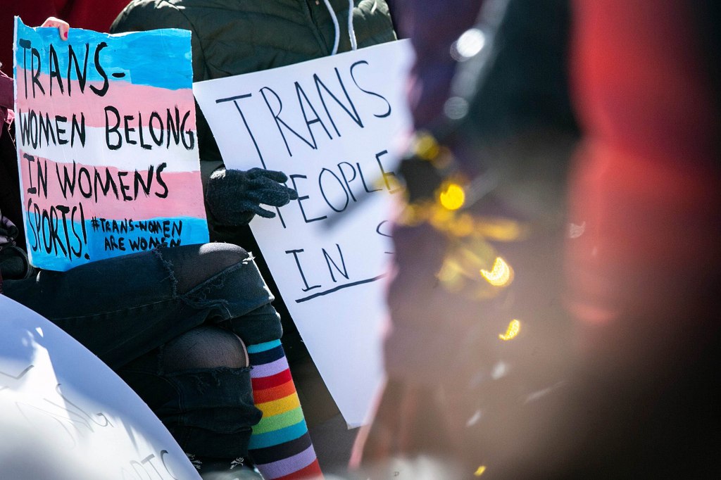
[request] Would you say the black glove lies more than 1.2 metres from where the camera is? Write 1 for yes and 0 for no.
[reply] 1
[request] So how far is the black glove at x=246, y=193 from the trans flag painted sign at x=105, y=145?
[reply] About 0.27 metres.
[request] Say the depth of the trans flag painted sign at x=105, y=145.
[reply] About 2.24 metres.
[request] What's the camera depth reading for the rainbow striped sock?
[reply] About 2.26 metres.
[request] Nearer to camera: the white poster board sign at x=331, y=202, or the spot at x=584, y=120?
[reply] The spot at x=584, y=120.
